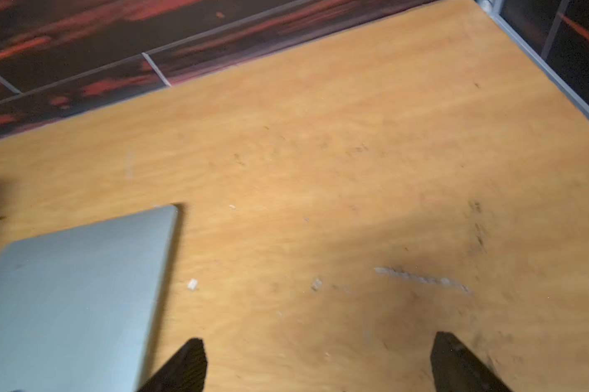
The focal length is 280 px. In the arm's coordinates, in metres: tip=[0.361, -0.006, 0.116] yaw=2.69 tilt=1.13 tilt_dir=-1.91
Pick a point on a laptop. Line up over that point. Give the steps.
Laptop: pixel (54, 312)
Where the gripper would land: (348, 385)
Error right in the picture ~ -0.266 m
Error up in the picture ~ 0.054 m
Picture right, in the arm's axes = (cos(yaw), sin(yaw)) = (cos(2.69), sin(2.69)) = (-0.900, 0.436)
Picture up, in the arm's axes = (-sin(yaw), cos(yaw)) = (-0.436, -0.900)
Move = error right * picture right + error up * picture up = -0.266 * (-0.900, 0.436) + 0.054 * (-0.436, -0.900) = (0.216, -0.165) m
New position = tip + move = (0.361, -0.006) + (0.216, -0.165) = (0.577, -0.171) m
Distance to move = sqrt(0.216**2 + (-0.165)**2) = 0.272 m
Lined up before the move (within 0.02 m)? 0.272 >= 0.02, so no
